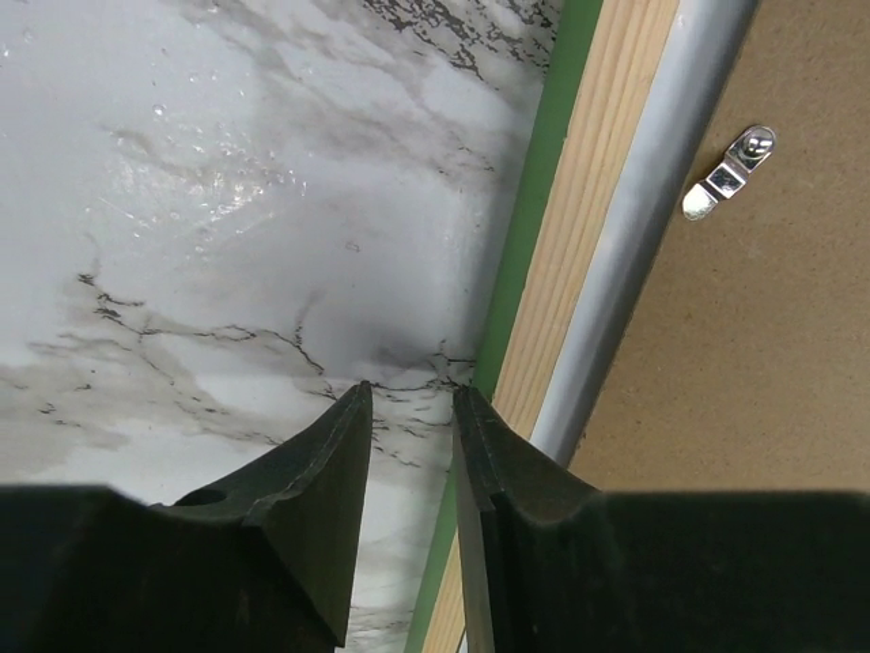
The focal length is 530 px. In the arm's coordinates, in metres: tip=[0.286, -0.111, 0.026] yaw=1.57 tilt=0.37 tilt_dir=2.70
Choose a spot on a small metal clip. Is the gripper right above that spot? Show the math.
Small metal clip: at (748, 153)
Going straight down, the gripper lands at: (409, 371)
Gap right in the picture ≈ 0.085 m
Gap up in the picture ≈ 0.063 m
Picture right, in the arm's axes = (cos(yaw), sin(yaw)) = (cos(1.57), sin(1.57)) = (0.001, 1.000)
Picture up, in the arm's axes = (-sin(yaw), cos(yaw)) = (-1.000, 0.001)
Move = gap right × picture right + gap up × picture up = 0.085 × (0.001, 1.000) + 0.063 × (-1.000, 0.001) = (-0.063, 0.085) m
Goal = tip + move = (0.286, -0.111) + (-0.063, 0.085) = (0.223, -0.026) m
Length of the move = √((-0.063)² + 0.085²) = 0.106 m
Lined up (within 0.02 m)? 0.106 ≥ 0.02, so no
